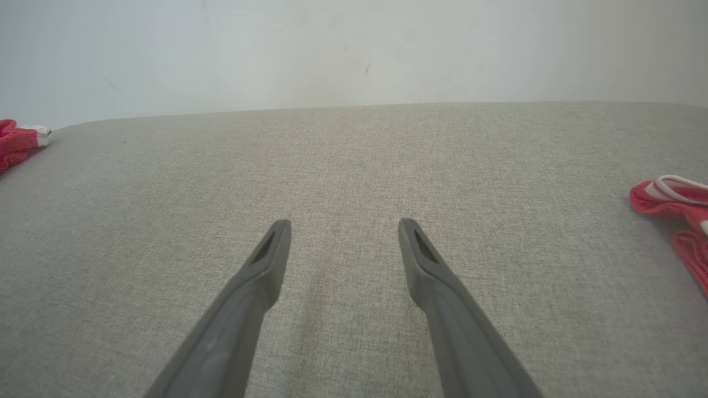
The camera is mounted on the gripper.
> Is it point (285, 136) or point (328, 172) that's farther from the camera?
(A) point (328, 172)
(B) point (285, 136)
B
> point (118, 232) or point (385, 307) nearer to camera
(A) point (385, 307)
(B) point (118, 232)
A
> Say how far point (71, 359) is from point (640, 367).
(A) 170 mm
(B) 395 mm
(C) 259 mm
C
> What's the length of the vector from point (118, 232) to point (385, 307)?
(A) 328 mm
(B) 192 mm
B
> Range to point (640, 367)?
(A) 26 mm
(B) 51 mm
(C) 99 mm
C
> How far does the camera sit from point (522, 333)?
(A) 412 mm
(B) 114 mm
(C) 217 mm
B
